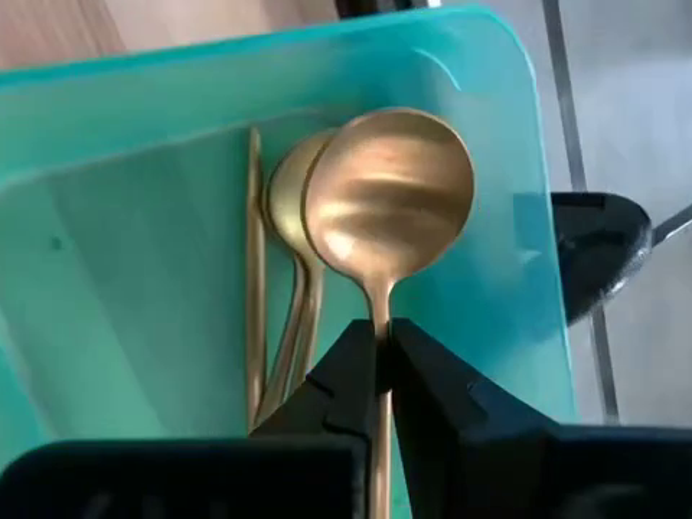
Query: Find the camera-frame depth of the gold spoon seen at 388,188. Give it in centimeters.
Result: 10.2 cm
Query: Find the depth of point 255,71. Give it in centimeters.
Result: 13.8 cm
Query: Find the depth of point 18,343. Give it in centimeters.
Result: 11.5 cm
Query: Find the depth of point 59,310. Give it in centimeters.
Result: 11.9 cm
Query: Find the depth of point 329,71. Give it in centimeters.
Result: 14.2 cm
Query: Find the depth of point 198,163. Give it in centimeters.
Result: 13.3 cm
